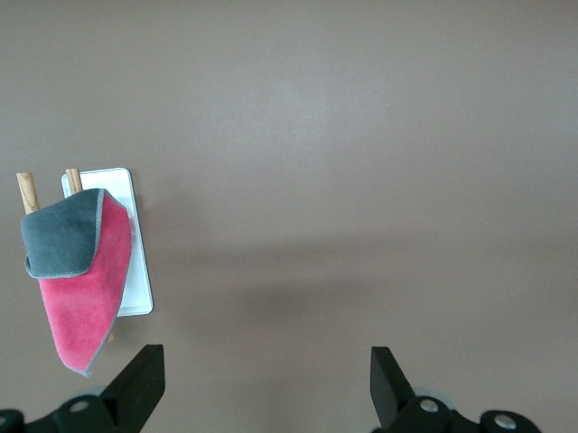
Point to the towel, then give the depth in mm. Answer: (x=81, y=280), 450 mm
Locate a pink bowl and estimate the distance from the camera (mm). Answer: No pink bowl in view, so I can't say.
